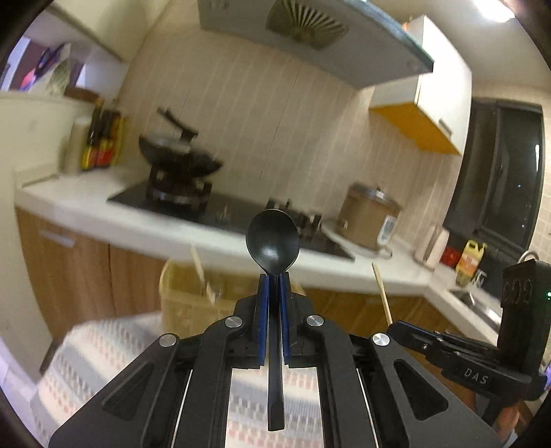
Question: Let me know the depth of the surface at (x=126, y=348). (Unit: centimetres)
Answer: 22.7 centimetres.

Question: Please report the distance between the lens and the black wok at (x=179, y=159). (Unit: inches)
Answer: 19.7 inches.

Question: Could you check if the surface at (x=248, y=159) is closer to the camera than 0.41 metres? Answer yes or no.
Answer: No.

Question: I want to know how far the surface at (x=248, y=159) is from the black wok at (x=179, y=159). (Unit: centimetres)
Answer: 47.7 centimetres.

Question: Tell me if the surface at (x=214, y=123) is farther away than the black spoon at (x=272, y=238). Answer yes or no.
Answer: Yes.

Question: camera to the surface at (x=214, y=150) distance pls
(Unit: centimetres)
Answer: 88.7 centimetres.

